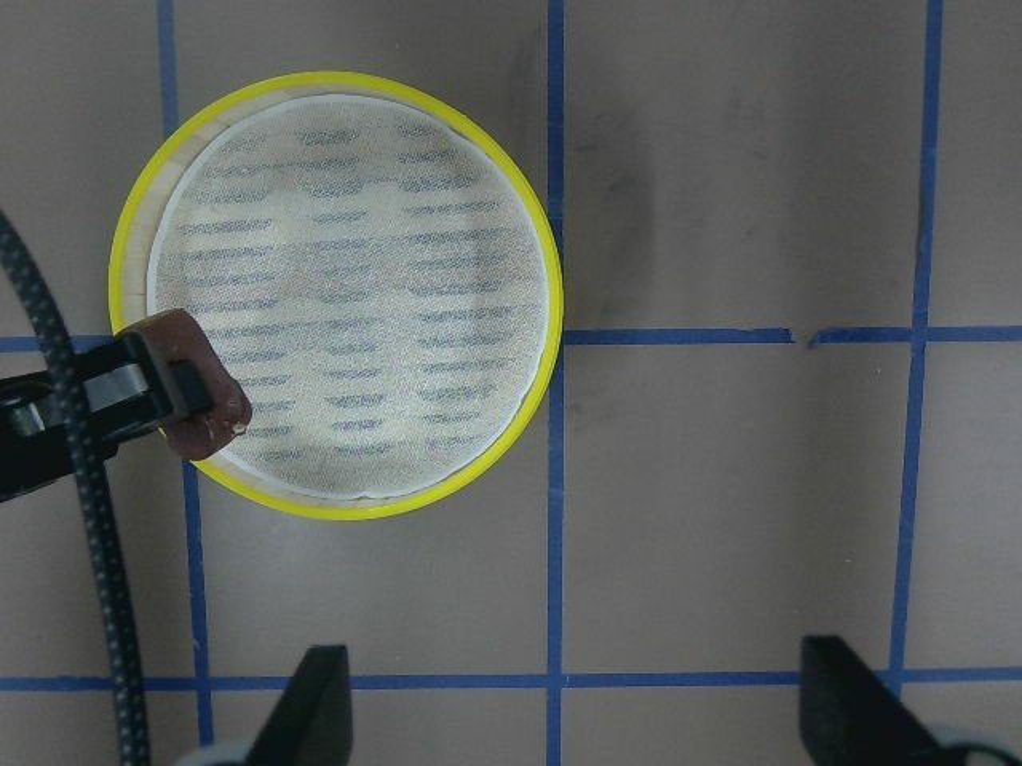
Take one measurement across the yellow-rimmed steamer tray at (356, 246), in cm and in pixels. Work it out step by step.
True size ≈ 22.5 cm
Opposite edges: (225, 98), (461, 485)
Apparent size = √((461 - 225)² + (485 - 98)²) = 453 px
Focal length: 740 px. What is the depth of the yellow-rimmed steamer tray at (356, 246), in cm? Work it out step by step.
Depth = focal length × true size / apparent size = 740 × 22.5 / 453 = 36.8 cm
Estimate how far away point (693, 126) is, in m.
0.463
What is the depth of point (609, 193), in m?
0.468
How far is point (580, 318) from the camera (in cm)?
47.9
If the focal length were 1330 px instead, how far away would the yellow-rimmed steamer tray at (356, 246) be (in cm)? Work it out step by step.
Depth = focal length × true size / apparent size = 1330 × 22.5 / 453 = 66.1 cm
